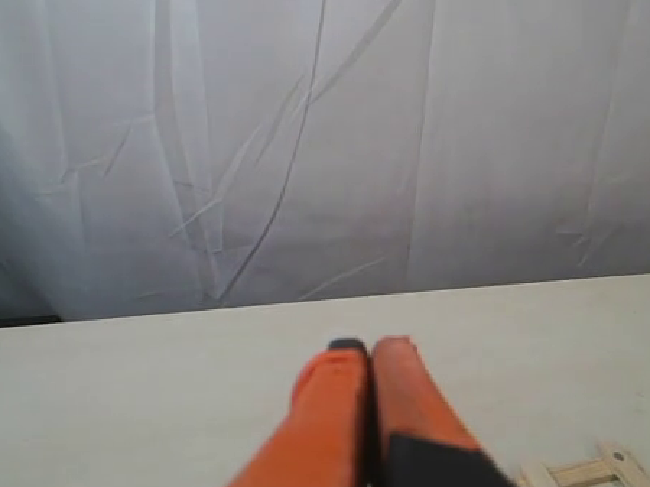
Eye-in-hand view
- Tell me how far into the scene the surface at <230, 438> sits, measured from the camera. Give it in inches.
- Seen from the camera, the surface at <230, 438> lies at a depth of 23.1 in.
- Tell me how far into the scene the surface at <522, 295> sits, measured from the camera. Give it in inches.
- Seen from the camera, the surface at <522, 295> lies at a depth of 32.1 in.
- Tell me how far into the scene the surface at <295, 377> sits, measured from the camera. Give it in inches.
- Seen from the camera, the surface at <295, 377> lies at a depth of 26.0 in.
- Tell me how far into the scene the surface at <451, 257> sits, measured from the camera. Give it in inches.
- Seen from the camera, the surface at <451, 257> lies at a depth of 37.4 in.
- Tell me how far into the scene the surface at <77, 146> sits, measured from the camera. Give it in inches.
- Seen from the camera, the surface at <77, 146> lies at a depth of 31.0 in.
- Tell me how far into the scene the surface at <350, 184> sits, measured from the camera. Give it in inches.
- Seen from the camera, the surface at <350, 184> lies at a depth of 34.0 in.
